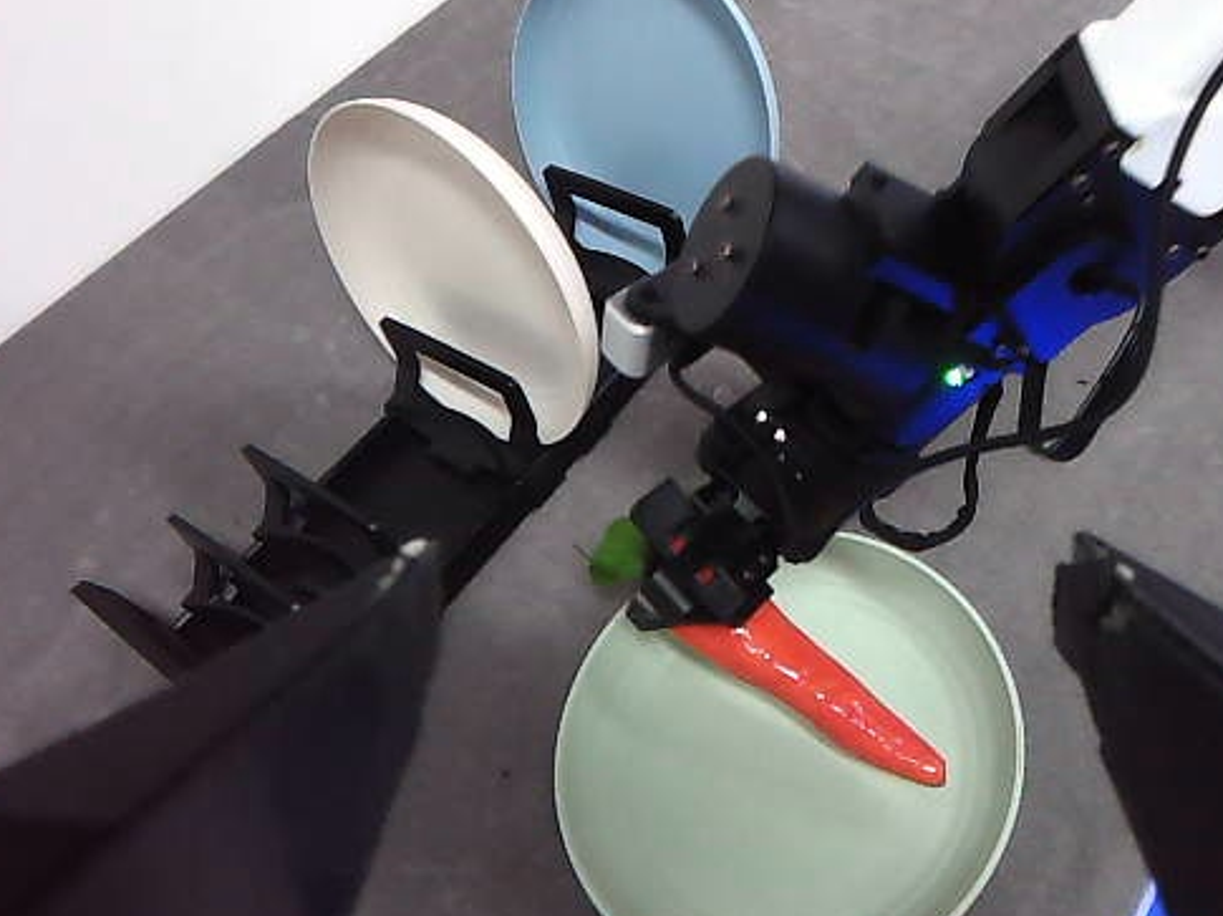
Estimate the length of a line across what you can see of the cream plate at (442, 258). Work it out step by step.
Physical size ≈ 19.7 cm
Opposite edges: (342, 104), (571, 430)
Size in pixels = √((571 − 342)² + (430 − 104)²) = 398 px
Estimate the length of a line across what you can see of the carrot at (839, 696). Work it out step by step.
Physical size ≈ 10.6 cm
Opposite edges: (731, 625), (946, 767)
Size in pixels = √((946 − 731)² + (767 − 625)²) = 258 px
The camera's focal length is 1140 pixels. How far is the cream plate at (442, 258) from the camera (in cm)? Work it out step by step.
Depth = focal length × physical size / size in pixels = 1140 × 19.7 / 398 = 56.4 cm
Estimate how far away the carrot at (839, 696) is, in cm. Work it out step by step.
Depth = focal length × physical size / size in pixels = 1140 × 10.6 / 258 = 46.8 cm
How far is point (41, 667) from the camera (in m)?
0.613
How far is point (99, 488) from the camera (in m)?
0.692
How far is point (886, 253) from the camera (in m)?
0.365
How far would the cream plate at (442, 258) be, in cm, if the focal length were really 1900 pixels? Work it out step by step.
Depth = focal length × physical size / size in pixels = 1900 × 19.7 / 398 = 94.0 cm
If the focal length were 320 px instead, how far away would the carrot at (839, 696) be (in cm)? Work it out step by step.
Depth = focal length × physical size / size in pixels = 320 × 10.6 / 258 = 13.1 cm
